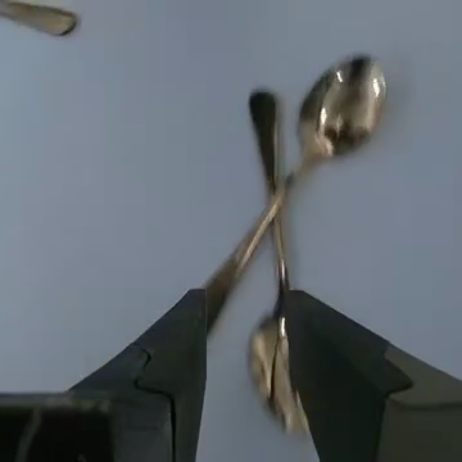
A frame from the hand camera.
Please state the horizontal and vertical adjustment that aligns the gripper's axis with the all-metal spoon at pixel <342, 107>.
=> Right 5.6cm, then up 4.5cm.
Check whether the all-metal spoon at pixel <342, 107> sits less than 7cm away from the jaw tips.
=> No.
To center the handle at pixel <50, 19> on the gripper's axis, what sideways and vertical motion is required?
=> Left 10.5cm, then up 9.2cm.
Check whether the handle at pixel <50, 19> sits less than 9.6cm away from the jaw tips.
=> No.
